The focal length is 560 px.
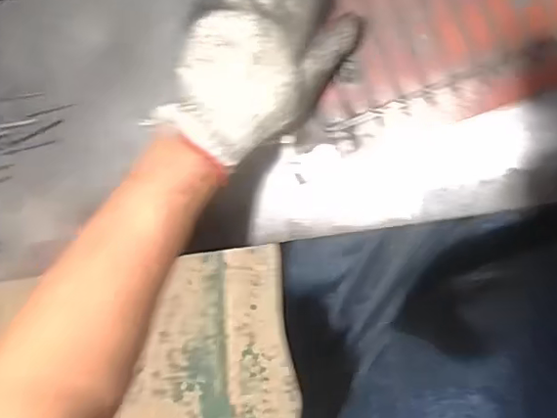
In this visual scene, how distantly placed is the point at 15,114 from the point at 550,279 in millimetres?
453

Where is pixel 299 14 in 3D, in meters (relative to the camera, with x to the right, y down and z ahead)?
(0.016, -0.132, 0.371)

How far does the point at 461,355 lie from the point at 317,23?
24.1cm

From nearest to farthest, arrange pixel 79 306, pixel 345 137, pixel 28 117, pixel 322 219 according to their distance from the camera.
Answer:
pixel 79 306 < pixel 345 137 < pixel 322 219 < pixel 28 117

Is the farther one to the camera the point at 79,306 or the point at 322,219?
the point at 322,219

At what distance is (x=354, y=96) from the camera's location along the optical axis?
1.326 ft

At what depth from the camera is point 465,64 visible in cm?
37.7

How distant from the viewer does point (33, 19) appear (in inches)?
19.77

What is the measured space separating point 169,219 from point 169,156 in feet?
0.140

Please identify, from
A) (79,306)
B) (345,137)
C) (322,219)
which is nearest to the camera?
(79,306)

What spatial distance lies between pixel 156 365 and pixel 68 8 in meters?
0.942

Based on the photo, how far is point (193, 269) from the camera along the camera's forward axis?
1269mm

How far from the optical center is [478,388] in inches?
9.52

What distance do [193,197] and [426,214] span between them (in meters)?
0.168

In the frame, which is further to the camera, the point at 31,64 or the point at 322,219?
the point at 31,64

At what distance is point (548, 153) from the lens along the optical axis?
1.223 ft

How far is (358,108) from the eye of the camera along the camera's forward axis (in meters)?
0.405

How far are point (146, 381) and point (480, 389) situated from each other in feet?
3.764

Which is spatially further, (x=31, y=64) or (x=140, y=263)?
(x=31, y=64)

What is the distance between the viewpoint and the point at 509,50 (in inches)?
14.41

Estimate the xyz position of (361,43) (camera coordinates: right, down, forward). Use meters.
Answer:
(0.061, -0.122, 0.396)

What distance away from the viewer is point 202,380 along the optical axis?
1.280 m

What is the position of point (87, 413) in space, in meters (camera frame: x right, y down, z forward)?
(-0.089, 0.098, 0.311)
